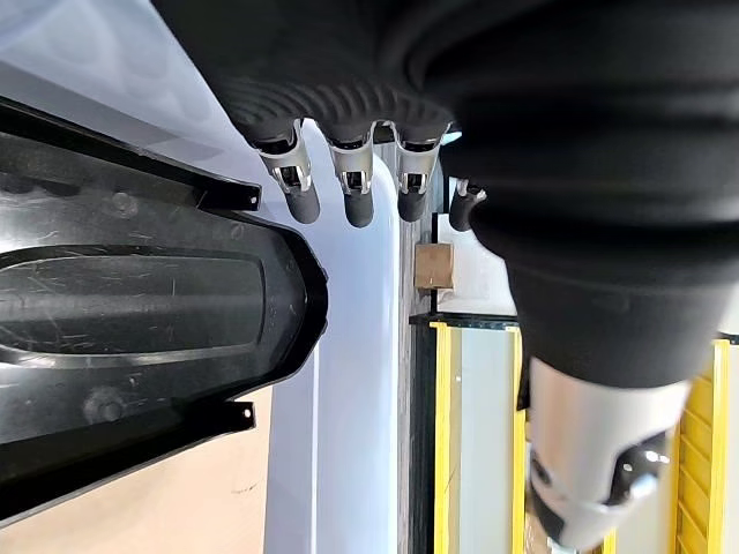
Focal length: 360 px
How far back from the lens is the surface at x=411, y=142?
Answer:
13.5 cm.
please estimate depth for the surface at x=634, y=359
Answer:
6.5 cm.
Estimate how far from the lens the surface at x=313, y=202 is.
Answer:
16.5 cm.
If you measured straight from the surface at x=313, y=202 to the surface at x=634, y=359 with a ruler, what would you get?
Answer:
13.6 cm.
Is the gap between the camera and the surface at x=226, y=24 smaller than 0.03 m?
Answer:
No.
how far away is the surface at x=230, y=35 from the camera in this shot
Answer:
6.6 cm.
